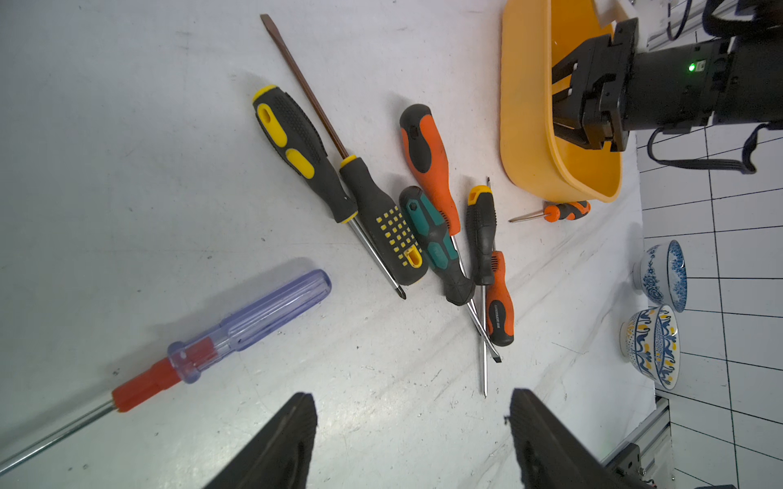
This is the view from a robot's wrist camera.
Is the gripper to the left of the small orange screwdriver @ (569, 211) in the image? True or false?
true

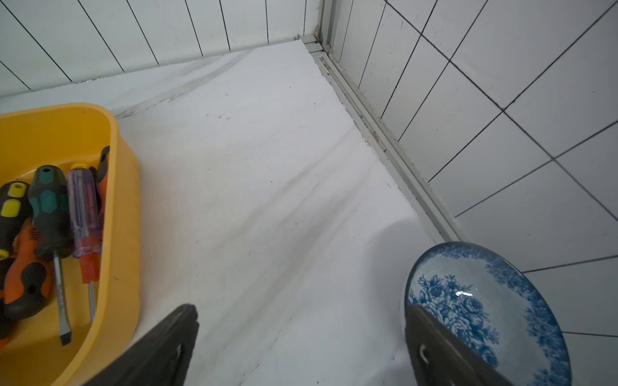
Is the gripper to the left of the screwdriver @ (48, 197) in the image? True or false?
false

